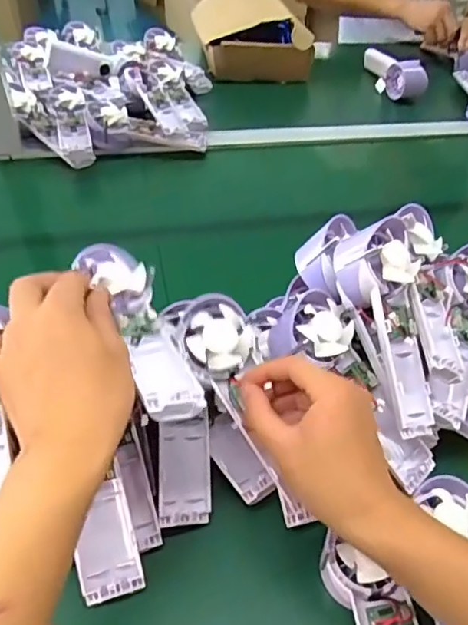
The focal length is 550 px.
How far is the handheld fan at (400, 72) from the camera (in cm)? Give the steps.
Endpoints: (363, 66), (428, 84)
Actual span ≈ 12.8 cm
Span in the image = √((428 − 363)² + (84 − 66)²) = 67 px
Distance from the camera = focal length × actual span ÷ span in the image = 550 × 12.8 ÷ 67 = 105.1 cm
